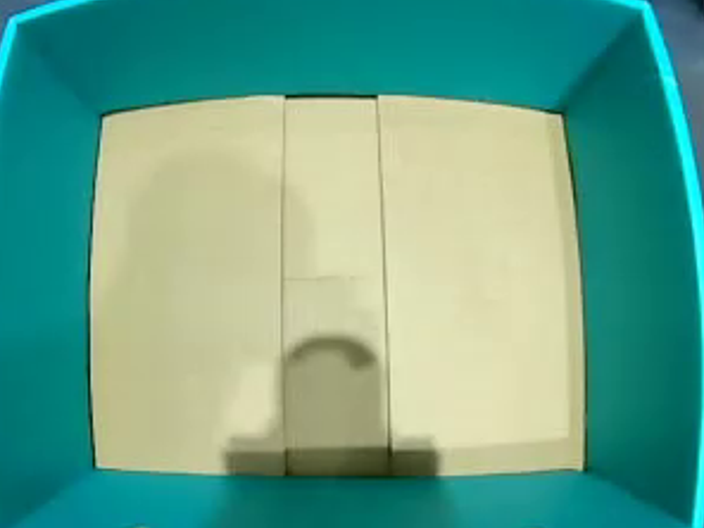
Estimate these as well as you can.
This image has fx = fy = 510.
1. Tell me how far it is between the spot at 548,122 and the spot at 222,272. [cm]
26.6
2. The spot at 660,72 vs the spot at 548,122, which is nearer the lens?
spot at 660,72
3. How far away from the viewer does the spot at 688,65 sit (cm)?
38.2
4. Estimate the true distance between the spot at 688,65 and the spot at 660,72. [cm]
23.6
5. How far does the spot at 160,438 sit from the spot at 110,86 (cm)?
25.3
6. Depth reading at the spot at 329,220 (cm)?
34.2
